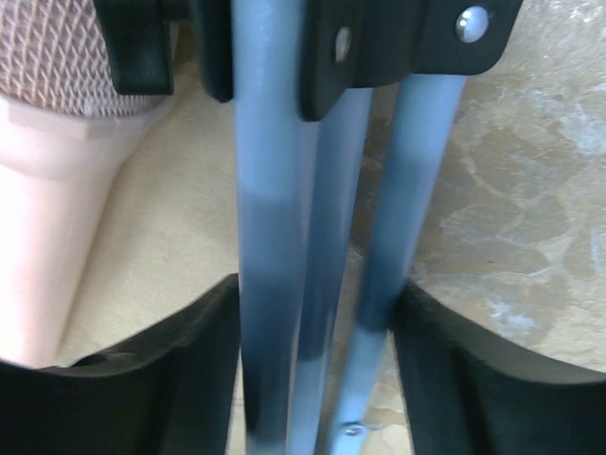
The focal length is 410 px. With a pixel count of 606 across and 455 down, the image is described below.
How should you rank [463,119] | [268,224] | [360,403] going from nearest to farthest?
[268,224], [463,119], [360,403]

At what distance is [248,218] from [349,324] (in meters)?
0.09

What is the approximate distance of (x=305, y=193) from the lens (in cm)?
7.1

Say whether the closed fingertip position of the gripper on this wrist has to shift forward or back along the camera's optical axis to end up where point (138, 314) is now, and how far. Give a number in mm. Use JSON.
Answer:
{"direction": "forward", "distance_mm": 28}

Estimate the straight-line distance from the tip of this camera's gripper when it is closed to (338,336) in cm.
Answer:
1.9

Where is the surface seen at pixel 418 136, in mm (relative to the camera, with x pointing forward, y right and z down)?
(88, 25, -20)

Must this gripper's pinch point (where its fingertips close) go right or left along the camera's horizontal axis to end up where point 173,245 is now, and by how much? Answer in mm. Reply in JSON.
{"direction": "left", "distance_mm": 50}

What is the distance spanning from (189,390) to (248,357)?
0.57 inches

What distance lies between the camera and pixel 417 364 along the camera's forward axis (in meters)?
0.11

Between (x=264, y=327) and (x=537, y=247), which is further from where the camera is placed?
(x=537, y=247)

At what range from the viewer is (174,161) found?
124 mm

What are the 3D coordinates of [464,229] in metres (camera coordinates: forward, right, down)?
(0.118, 0.047, 0.001)

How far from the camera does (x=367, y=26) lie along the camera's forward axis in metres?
0.07

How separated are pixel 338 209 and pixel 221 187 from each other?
4.9cm

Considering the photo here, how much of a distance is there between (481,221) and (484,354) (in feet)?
0.16

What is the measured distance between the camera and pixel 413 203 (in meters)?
0.10

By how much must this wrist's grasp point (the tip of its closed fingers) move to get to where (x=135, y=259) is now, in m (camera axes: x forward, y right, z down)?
(0.007, -0.067, -0.016)

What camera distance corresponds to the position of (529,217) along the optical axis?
11.1cm

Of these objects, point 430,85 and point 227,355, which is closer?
point 430,85

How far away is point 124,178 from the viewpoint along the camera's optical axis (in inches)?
5.23

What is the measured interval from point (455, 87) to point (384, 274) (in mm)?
54

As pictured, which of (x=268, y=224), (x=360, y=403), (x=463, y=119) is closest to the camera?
(x=268, y=224)

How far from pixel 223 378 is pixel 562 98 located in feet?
0.36

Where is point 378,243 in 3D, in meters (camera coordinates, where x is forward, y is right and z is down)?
(0.111, 0.020, 0.004)

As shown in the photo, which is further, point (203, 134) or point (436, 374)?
point (203, 134)

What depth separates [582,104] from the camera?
9.1cm

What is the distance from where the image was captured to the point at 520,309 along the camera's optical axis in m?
0.13
